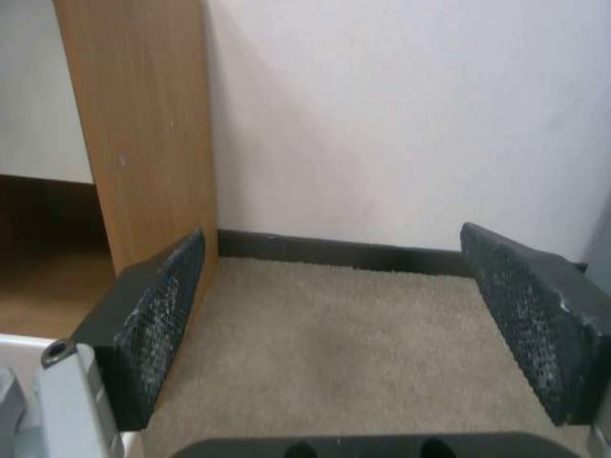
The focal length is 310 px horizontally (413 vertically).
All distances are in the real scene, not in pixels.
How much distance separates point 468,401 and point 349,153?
407mm

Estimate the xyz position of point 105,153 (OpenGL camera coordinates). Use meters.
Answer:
(-0.213, 0.059, -0.326)

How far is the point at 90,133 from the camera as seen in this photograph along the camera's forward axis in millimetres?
307

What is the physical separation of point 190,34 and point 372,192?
16.61 inches

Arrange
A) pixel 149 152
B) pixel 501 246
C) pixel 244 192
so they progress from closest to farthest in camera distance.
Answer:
pixel 501 246 → pixel 149 152 → pixel 244 192

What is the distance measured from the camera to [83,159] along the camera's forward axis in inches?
12.54

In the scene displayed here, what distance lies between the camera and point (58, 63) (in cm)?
28.4

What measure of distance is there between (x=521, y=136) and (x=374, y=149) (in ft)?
0.970

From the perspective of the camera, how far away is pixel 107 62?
32.1cm

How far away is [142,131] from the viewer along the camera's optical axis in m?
0.389

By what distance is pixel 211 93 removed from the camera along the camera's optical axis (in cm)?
61.1

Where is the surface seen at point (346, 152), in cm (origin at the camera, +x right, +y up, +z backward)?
(8.6, 11.8, -64.9)

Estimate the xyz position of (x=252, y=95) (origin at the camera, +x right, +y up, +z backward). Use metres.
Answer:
(-0.105, 0.195, -0.610)

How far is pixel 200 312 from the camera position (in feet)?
1.993

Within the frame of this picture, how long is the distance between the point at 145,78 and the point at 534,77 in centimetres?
66.4

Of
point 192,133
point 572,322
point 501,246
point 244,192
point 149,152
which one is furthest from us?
point 244,192

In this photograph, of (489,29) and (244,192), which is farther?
(244,192)

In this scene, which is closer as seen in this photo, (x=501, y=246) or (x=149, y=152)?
(x=501, y=246)

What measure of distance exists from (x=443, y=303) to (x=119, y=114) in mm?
652

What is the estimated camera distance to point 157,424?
1.467 feet

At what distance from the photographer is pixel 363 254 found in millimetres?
732

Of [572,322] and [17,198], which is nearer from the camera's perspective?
[572,322]

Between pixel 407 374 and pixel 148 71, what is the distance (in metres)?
0.535
